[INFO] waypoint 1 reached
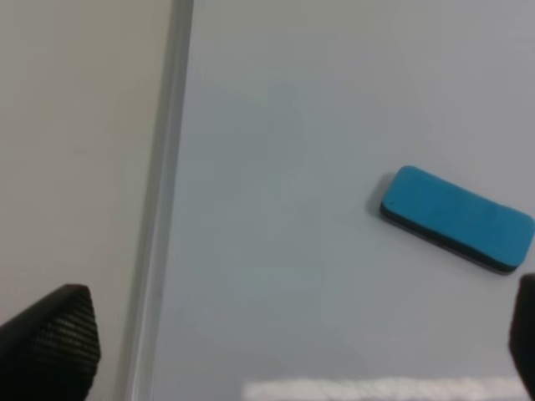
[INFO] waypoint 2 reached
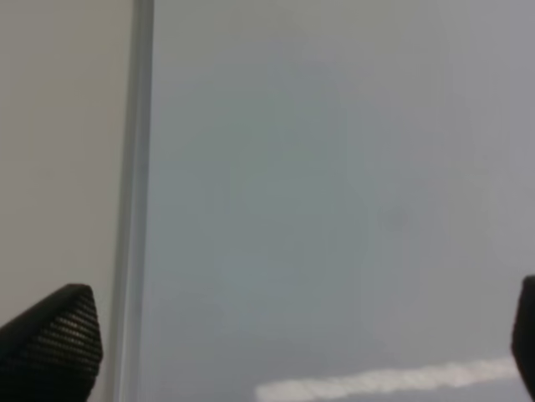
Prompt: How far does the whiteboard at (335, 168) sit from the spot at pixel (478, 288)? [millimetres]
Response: approximately 364 mm

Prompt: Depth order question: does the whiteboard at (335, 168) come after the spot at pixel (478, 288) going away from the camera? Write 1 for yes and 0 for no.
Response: 1

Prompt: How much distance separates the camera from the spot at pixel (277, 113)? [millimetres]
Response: approximately 492 mm

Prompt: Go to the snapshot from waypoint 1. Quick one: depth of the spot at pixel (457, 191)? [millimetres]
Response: approximately 413 mm

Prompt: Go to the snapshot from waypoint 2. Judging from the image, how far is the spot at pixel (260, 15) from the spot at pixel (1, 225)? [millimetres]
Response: approximately 327 mm

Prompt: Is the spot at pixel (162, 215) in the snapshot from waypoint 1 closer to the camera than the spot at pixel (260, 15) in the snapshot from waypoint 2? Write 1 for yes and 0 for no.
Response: 1

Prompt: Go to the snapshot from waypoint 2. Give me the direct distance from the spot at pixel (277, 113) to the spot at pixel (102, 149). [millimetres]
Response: approximately 169 mm

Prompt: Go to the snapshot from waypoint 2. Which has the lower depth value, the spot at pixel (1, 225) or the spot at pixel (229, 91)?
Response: the spot at pixel (1, 225)

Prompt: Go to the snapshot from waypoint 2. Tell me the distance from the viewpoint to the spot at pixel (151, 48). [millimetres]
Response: approximately 545 mm

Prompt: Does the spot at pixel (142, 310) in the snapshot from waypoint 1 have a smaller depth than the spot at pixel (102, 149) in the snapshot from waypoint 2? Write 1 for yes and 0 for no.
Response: 1

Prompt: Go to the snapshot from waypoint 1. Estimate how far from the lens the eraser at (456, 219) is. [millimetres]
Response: approximately 401 mm

